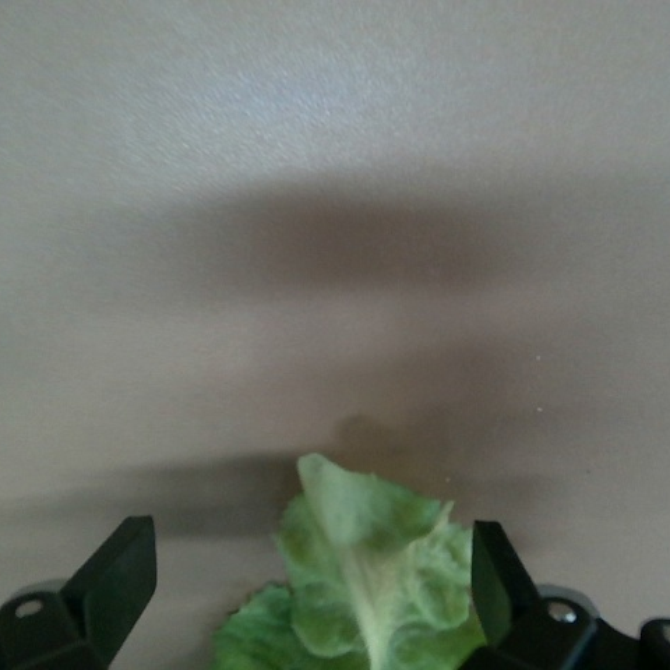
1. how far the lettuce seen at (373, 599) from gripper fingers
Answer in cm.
2.5
